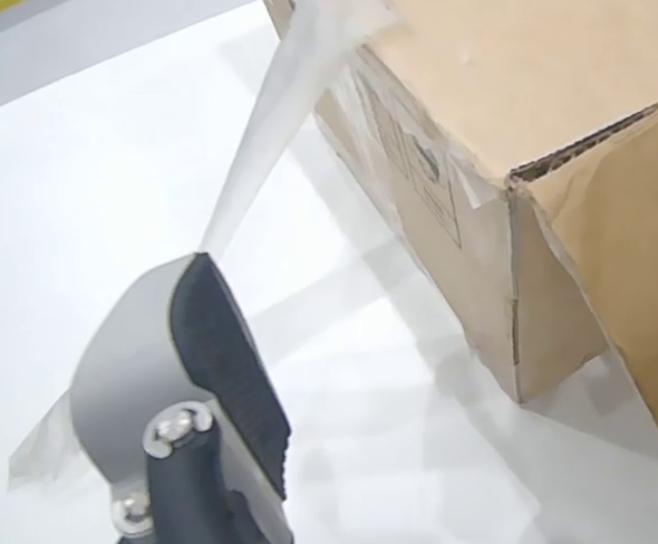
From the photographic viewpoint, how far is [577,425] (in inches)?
8.95

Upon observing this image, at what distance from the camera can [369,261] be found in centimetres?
31.2

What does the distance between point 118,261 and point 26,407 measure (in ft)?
0.311

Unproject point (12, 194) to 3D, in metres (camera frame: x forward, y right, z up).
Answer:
(0.437, -0.220, 0.054)

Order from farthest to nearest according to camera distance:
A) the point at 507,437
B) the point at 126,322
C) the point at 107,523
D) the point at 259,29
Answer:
1. the point at 259,29
2. the point at 107,523
3. the point at 507,437
4. the point at 126,322

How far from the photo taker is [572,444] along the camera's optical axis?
0.734 feet

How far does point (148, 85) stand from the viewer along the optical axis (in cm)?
46.8

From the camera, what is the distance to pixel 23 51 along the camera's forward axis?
6.065ft

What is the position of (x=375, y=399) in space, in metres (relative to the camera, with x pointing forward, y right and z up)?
(0.268, 0.023, -0.063)

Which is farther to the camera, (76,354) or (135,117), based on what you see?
(135,117)

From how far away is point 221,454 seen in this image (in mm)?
85

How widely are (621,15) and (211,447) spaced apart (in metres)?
0.154

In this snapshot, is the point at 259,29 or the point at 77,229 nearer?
the point at 77,229

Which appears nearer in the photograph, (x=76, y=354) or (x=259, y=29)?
(x=76, y=354)

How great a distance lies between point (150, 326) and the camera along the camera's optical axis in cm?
9.5

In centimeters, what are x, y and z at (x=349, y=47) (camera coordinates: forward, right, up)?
(17.1, 0.6, 7.1)

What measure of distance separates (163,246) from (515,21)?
273 mm

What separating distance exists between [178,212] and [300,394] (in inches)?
6.37

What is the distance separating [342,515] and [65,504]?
140 millimetres

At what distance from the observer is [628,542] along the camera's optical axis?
0.644 ft

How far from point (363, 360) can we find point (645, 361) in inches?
7.16

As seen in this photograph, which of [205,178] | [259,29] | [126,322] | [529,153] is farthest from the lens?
[259,29]

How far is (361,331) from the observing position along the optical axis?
290 mm
